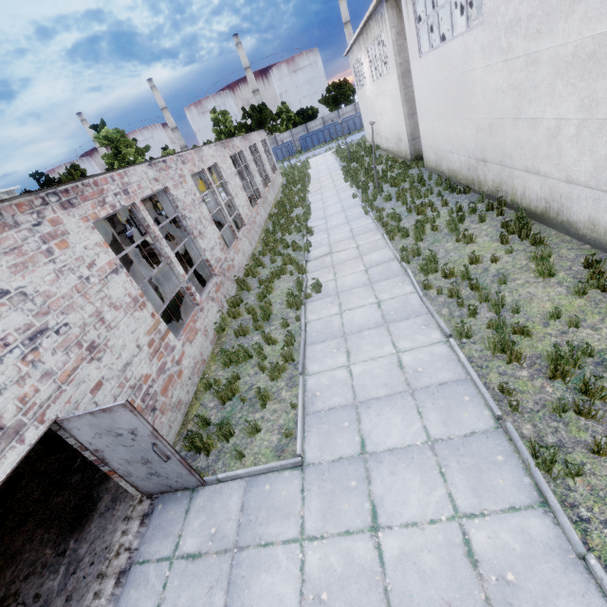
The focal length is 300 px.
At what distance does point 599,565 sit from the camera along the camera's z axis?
9.45ft

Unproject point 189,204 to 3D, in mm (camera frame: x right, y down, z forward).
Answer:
(-3807, -3301, 10109)

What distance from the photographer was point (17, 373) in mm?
4008

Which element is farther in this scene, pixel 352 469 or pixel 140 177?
pixel 140 177

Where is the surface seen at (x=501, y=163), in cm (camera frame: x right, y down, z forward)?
(606, -429, 930)

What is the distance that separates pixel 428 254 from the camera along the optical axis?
9.02 metres

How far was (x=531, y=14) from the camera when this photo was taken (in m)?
6.55

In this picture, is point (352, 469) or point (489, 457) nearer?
point (489, 457)

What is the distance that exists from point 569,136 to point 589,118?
60cm

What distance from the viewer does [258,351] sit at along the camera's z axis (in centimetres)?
770

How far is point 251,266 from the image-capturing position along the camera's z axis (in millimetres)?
12609

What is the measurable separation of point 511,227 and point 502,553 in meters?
7.62

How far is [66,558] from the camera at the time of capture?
4.90m

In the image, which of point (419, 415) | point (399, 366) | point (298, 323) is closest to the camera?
point (419, 415)

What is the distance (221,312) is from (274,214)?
1063cm

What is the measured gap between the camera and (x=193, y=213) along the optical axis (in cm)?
1024

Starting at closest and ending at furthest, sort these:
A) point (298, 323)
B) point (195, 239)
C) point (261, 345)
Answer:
point (261, 345), point (298, 323), point (195, 239)

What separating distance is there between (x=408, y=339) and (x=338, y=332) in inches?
67.4

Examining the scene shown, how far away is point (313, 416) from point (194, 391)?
3435 millimetres

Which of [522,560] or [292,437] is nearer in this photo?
[522,560]

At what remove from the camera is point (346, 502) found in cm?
423

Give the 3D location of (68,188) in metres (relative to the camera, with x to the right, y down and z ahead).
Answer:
(-4.37, -2.14, 5.64)

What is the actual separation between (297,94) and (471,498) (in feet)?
295
